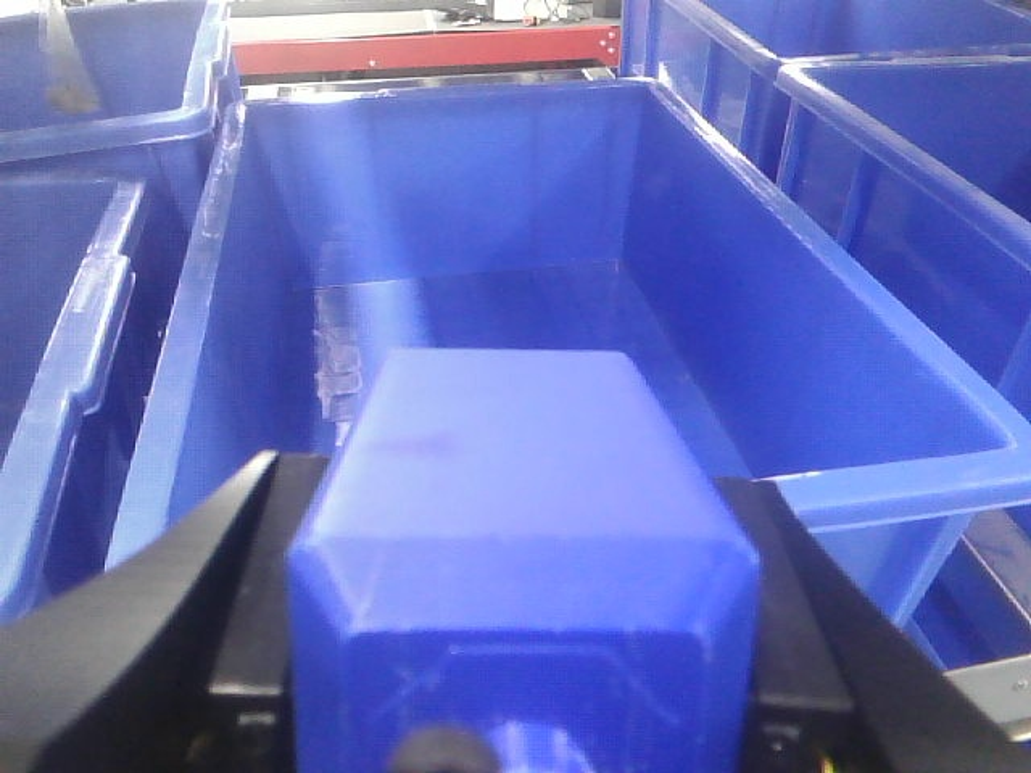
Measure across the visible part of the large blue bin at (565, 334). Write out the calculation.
Physical size ≈ 36.6 cm
Endpoints: (174, 308), (961, 362)
Size in the image = √((961 − 174)² + (362 − 308)²) = 789 px
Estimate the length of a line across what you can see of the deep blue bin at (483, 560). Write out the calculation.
Physical size ≈ 4.2 cm
Endpoints: (290, 560), (757, 560)
Size in the image = 757 − 290 = 467 px
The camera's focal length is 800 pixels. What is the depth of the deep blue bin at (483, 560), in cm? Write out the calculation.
Depth = focal length × physical size / size in the image = 800 × 4.2 / 467 = 7.2 cm
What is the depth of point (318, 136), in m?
0.639
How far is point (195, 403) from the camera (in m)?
0.344
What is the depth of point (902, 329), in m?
0.377
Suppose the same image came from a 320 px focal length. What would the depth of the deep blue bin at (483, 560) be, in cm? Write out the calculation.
Depth = focal length × physical size / size in the image = 320 × 4.2 / 467 = 2.9 cm
